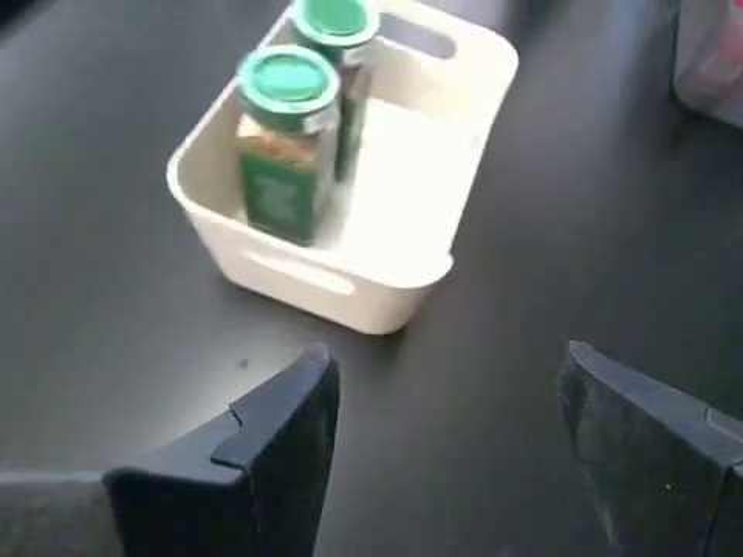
Operator: From the camera's perspective on the wrist, up or down to point at the green-lidded jar at pixel x=288, y=78?
Robot: Go up.
Operator: In the direction the gripper is pointing, how far off is the green-lidded jar at pixel x=288, y=78?
Robot: Estimated 14.7 centimeters.
Operator: Is the green-lidded jar at pixel x=288, y=78 further left than the gripper is? Return a boolean.
Robot: true
